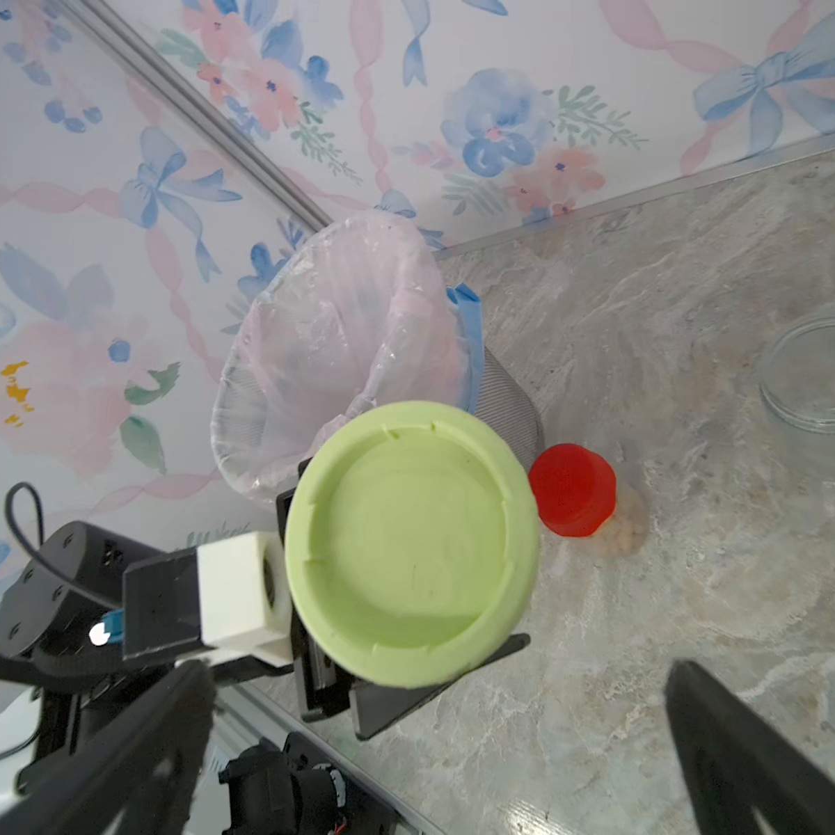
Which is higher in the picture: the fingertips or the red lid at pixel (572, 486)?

The red lid at pixel (572, 486)

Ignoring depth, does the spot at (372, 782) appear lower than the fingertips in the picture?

Yes

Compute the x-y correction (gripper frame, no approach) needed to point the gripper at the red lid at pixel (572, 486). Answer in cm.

Right 10.1 centimeters / down 13.0 centimeters

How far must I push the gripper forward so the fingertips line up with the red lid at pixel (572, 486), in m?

~0.258 meters

